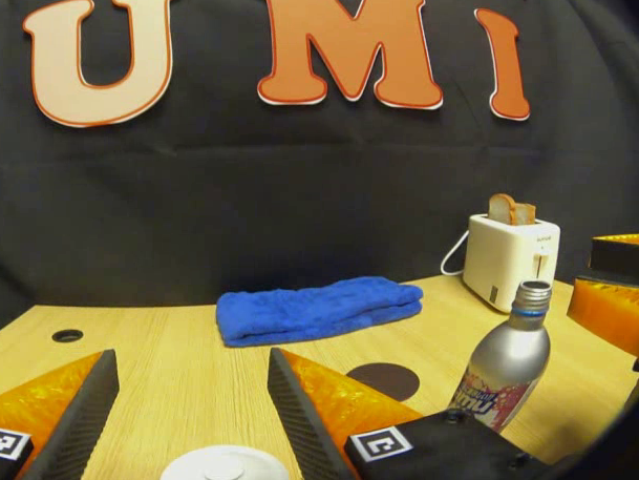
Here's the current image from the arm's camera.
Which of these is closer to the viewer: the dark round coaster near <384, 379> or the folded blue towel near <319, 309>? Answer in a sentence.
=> When the dark round coaster near <384, 379> and the folded blue towel near <319, 309> are compared by distance to the camera, the closer is the dark round coaster.
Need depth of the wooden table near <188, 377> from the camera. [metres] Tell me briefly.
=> The depth of the wooden table near <188, 377> is 0.376 m.
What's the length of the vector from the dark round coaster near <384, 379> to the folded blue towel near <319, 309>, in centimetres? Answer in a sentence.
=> The Euclidean distance from the dark round coaster near <384, 379> to the folded blue towel near <319, 309> measures 19.5 cm.
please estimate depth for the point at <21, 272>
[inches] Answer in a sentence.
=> The point at <21, 272> has a depth from the camera of 18.5 in.
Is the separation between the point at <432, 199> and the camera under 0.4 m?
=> no
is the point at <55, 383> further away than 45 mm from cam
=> yes
